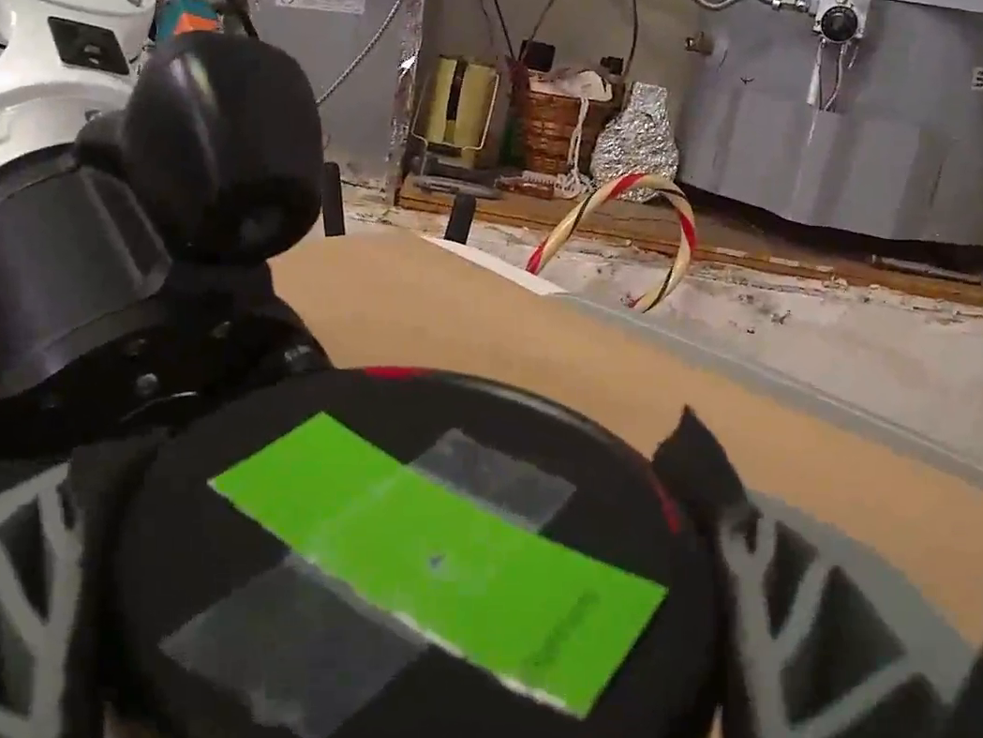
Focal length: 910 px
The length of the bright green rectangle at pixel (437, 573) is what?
0.047 m
